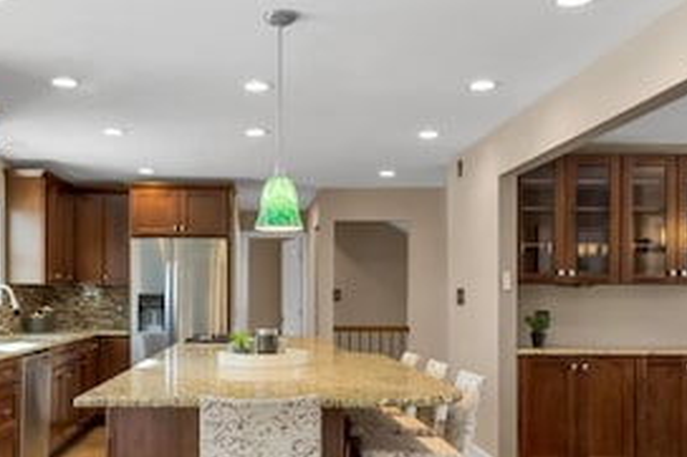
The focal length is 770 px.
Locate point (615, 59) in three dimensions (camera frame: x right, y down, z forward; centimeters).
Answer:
(123, -77, 380)

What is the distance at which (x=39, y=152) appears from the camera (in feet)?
19.3

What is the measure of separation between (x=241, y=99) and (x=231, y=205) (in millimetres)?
2910

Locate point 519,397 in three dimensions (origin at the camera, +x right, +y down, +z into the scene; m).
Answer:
(1.17, 1.16, 5.29)

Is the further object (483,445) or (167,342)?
(167,342)

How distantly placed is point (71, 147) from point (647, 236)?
4292 millimetres

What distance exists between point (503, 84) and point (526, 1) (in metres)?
1.23

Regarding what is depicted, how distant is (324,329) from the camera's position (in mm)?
8732

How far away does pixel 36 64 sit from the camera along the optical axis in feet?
12.2

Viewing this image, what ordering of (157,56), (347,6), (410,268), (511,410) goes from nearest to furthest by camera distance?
1. (347,6)
2. (157,56)
3. (511,410)
4. (410,268)

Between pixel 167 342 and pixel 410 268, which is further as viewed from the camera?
pixel 410 268

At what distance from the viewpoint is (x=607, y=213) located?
19.0 feet

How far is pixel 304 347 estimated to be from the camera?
196 inches

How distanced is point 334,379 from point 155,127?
2.73 metres

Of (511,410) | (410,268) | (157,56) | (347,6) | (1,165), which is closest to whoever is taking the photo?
(347,6)

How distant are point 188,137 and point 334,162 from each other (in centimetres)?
166

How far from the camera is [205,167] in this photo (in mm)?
6663

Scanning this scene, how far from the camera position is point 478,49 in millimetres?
3726

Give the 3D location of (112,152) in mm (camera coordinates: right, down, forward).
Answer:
(-1828, -589, 5914)

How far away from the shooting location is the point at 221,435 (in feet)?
7.83

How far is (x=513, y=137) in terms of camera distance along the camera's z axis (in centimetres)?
517

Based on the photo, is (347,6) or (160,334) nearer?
(347,6)

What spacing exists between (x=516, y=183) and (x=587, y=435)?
5.82 ft
